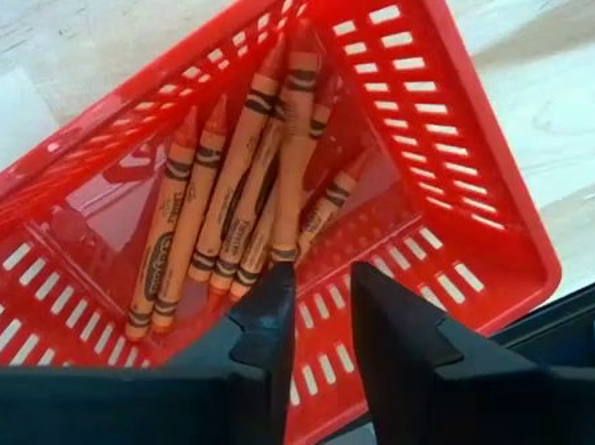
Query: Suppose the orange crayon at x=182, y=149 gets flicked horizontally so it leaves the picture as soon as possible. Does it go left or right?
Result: left
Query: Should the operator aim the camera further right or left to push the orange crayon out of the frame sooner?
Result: right
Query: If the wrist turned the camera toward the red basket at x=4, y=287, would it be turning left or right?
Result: left
